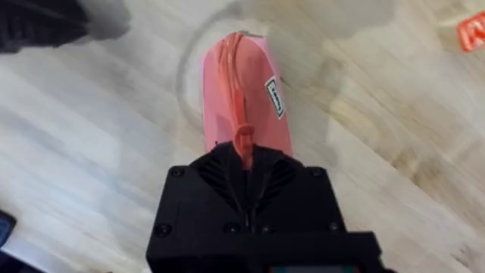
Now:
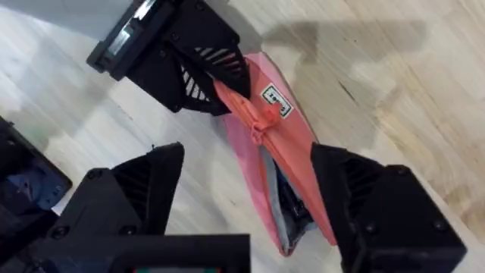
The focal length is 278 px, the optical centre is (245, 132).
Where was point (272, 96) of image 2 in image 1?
moved
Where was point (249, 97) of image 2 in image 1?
moved
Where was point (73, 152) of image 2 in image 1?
[8, 188]
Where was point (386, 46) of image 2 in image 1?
[304, 21]
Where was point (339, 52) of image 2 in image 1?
[260, 35]
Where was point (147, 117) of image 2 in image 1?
[78, 138]
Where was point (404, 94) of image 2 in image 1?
[333, 67]
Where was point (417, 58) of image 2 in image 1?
[338, 28]
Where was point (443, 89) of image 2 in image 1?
[370, 56]
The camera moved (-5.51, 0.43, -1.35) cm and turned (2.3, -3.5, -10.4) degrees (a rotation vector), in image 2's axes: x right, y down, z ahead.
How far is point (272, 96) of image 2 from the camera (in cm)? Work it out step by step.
In image 1: it moved, so can't triangulate
Estimated depth: about 27.9 cm
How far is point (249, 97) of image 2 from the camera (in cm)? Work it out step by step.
In image 1: it moved, so can't triangulate
Estimated depth: about 26.6 cm
